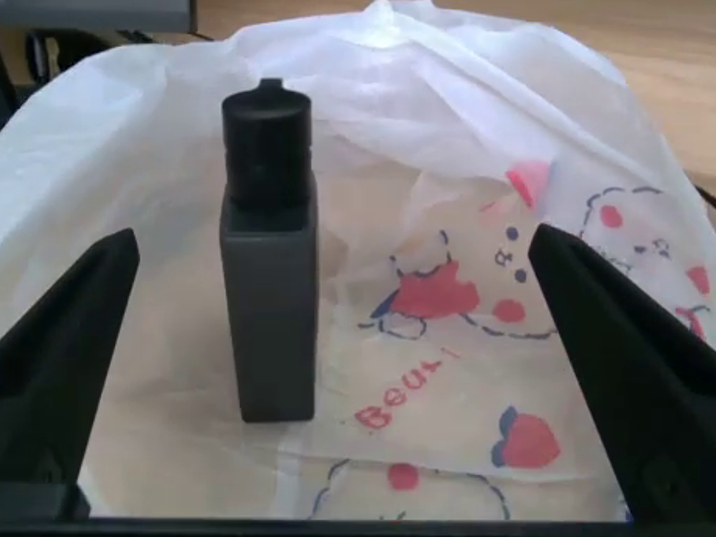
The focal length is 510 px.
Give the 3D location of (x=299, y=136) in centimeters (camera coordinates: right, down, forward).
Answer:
(-1.9, -4.2, 16.0)

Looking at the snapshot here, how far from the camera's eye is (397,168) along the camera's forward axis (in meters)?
0.293

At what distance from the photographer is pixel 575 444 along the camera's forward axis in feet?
0.707

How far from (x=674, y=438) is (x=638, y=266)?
0.556ft

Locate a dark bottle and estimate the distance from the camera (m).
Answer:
(268, 280), 0.172 m

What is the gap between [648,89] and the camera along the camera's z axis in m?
0.415

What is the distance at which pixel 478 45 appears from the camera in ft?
0.827

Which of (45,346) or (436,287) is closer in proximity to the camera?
(45,346)

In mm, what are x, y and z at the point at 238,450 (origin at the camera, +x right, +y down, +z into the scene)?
(-49, 75, 204)

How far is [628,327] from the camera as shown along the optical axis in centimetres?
9.4

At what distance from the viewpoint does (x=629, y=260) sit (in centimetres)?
23.6

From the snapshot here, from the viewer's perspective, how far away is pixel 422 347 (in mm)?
260

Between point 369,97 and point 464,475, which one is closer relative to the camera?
point 464,475

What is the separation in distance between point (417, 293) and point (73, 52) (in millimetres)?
503

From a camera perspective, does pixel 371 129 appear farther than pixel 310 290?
Yes

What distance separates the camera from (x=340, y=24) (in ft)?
0.821

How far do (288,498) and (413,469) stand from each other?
0.167ft

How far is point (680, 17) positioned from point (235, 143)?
373 mm
